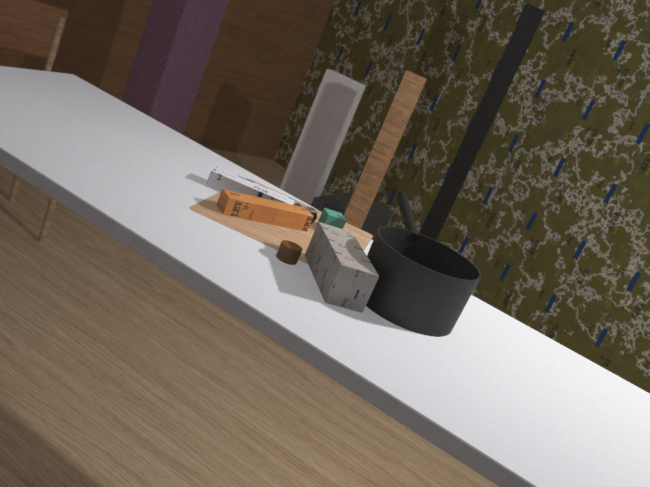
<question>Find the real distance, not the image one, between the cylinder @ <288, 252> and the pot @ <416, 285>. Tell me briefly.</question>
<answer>Just about 0.24 metres.</answer>
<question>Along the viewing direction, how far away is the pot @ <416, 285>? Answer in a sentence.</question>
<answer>The camera is 1.25 metres from the pot @ <416, 285>.</answer>
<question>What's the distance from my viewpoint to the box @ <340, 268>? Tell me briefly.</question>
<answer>Approximately 1.23 metres.</answer>
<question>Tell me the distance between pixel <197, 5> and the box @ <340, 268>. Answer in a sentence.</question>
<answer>That's roughly 2.46 metres.</answer>
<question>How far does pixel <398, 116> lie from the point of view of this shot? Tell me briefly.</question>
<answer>About 3.12 metres.</answer>
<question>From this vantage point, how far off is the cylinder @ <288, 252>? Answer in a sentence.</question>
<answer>That's 1.34 metres.</answer>
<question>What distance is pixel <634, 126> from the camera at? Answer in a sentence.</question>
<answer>The camera is 3.75 metres from pixel <634, 126>.</answer>
